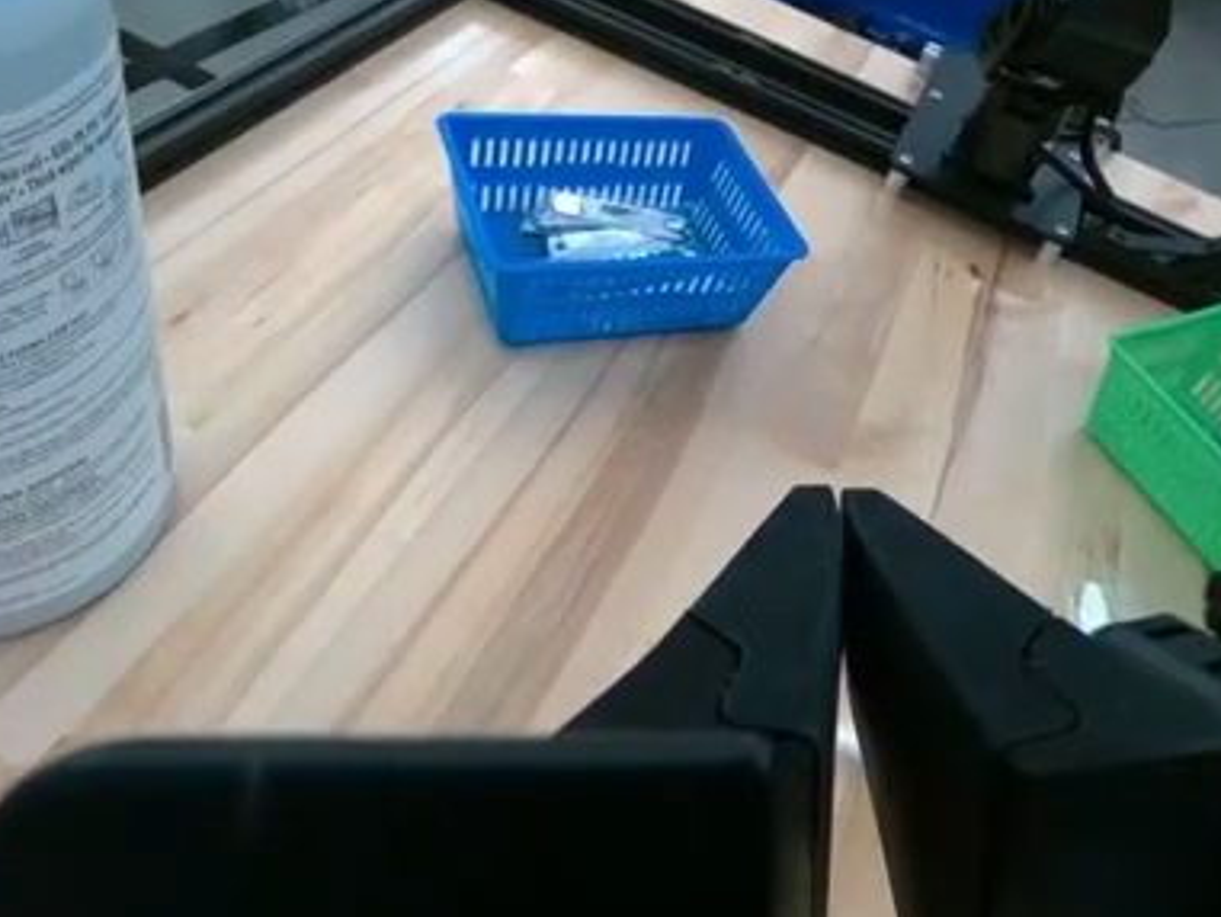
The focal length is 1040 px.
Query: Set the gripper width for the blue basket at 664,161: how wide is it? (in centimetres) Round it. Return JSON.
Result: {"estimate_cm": 15}
